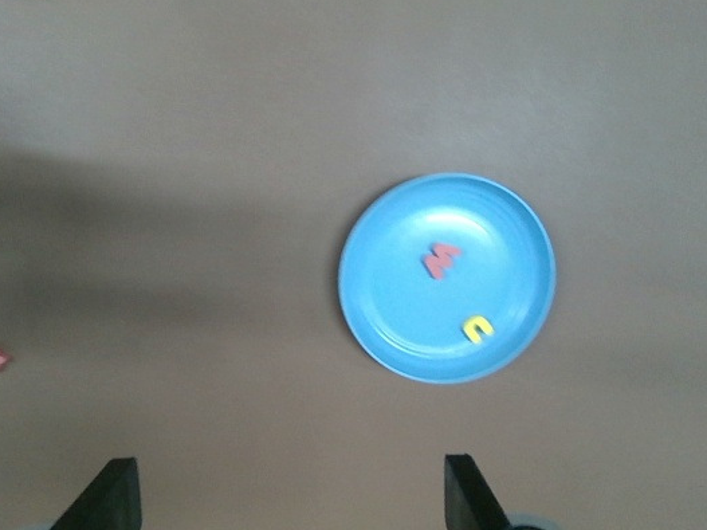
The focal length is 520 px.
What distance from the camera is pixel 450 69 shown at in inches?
18.53

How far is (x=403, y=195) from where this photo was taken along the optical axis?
18.68 inches

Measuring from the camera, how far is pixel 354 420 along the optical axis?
1.740 ft

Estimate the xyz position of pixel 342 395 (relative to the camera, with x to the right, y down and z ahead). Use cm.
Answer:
(-1.1, 13.2, 52.4)

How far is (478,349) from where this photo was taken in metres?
0.509

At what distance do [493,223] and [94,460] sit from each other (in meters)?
0.472

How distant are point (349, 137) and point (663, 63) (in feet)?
0.947

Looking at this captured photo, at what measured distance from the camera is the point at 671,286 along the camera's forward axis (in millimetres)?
518

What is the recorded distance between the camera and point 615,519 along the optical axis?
56.7 centimetres

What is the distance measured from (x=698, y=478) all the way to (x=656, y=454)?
5.6 centimetres

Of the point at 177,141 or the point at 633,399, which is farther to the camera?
the point at 633,399

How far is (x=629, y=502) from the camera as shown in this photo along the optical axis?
56.3cm

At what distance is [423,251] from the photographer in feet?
1.618

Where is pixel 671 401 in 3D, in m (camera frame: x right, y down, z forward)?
(0.326, 0.141, 0.542)

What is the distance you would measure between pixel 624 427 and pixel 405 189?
1.117 ft

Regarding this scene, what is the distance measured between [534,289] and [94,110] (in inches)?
17.30

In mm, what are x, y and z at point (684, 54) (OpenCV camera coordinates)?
(295, -188, 478)

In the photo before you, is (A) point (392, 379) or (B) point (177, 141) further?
(A) point (392, 379)

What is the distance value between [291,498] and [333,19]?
47.6cm

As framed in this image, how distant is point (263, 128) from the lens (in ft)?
1.549

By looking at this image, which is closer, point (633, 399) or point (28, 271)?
point (28, 271)
